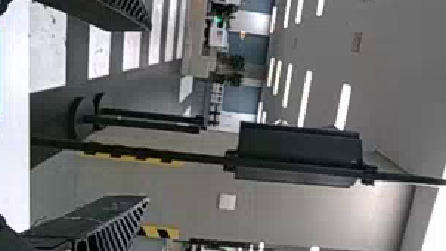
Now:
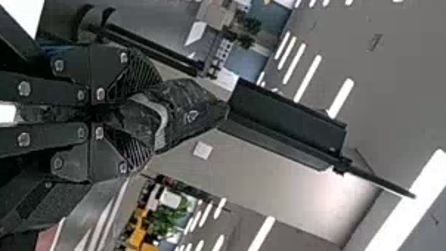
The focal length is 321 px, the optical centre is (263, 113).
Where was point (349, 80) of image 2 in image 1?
[345, 85]
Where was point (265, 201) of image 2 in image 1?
[303, 232]
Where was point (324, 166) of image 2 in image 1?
[351, 181]
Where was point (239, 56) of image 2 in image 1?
[234, 95]
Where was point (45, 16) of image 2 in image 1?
[39, 124]
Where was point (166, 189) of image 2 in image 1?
[203, 248]
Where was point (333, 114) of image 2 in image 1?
[341, 125]
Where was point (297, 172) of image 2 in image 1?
[326, 195]
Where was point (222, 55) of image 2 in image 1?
[217, 99]
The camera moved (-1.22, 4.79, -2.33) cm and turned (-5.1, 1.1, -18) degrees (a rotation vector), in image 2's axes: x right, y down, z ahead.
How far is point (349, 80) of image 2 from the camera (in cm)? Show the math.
Match in image 1: (345, 85)
Lens distortion: small
With the camera's turn undone = (345, 85) rotated by (5.1, -1.1, 18) degrees = (348, 83)
Disparity in y = 83 − 80 = 3 px, too small to triangulate
Depth by eye ≈ 445.6 cm
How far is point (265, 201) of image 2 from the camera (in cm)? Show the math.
Match in image 1: (303, 232)
Lens distortion: small
With the camera's turn undone = (303, 232) rotated by (5.1, -1.1, 18) degrees = (263, 206)
Disparity in y = 206 − 201 = 5 px, too small to triangulate
Depth by eye ≈ 268.7 cm
